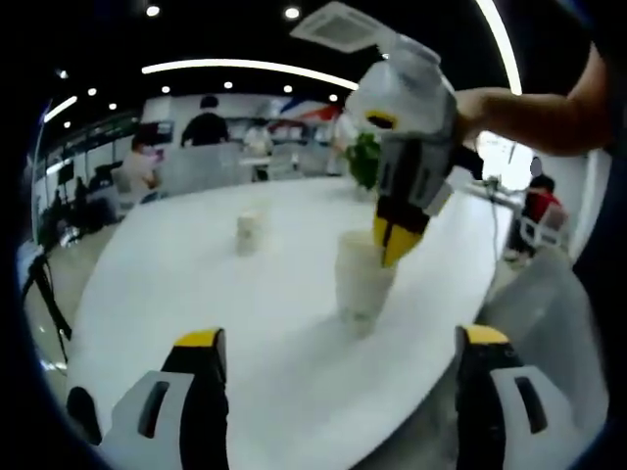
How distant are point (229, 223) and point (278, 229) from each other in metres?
0.161

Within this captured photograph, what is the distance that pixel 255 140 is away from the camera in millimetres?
4087

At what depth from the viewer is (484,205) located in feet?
4.278

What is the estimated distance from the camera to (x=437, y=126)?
124 mm

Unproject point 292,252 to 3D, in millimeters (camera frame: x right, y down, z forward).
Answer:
(-89, 24, 437)

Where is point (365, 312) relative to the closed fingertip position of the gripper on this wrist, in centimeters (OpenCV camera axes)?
(3.9, 3.3, 10.6)

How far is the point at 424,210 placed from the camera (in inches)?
6.55

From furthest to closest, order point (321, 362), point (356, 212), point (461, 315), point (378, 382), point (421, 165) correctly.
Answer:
point (356, 212), point (461, 315), point (321, 362), point (378, 382), point (421, 165)

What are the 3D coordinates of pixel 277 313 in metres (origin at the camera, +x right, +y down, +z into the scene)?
(-0.079, 0.102, 0.272)

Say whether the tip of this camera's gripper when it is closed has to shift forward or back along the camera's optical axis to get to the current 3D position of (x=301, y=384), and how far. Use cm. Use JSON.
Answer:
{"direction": "forward", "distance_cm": 5.4}

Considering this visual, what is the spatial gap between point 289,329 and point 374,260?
0.467 ft

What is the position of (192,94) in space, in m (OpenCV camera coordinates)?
(-3.279, -3.382, 3.060)

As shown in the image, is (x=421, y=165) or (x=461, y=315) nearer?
(x=421, y=165)

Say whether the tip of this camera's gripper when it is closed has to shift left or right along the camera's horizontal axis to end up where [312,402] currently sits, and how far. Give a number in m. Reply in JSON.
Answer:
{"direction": "left", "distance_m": 0.019}

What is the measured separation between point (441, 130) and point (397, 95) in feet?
0.153

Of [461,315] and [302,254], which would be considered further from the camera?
[302,254]

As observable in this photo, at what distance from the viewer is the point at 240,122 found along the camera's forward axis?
13.413ft

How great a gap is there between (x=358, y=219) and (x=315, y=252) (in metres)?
0.255

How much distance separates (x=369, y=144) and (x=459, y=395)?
0.861 meters

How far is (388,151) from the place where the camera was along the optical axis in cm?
19.1

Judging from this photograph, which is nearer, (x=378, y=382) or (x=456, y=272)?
(x=378, y=382)

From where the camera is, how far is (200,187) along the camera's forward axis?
934 mm

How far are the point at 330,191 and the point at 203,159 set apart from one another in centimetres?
72.6

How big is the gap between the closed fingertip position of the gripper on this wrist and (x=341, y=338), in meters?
0.139

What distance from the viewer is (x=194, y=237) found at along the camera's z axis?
17.98 inches

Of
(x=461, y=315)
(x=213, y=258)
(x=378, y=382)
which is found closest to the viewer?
(x=378, y=382)

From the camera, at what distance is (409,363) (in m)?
0.206
